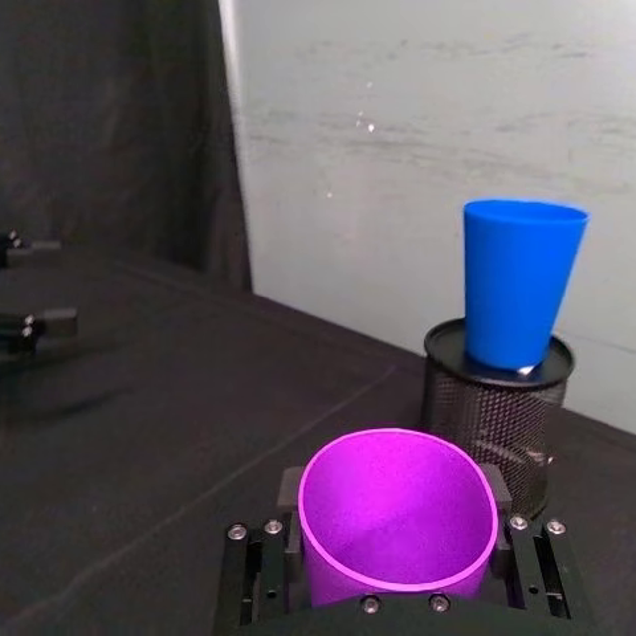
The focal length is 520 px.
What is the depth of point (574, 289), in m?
0.666
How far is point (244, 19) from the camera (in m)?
0.907
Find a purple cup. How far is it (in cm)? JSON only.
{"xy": [396, 506], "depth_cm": 16.8}
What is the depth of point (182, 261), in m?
0.969
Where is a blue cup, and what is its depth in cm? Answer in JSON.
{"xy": [522, 244], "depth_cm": 25.1}
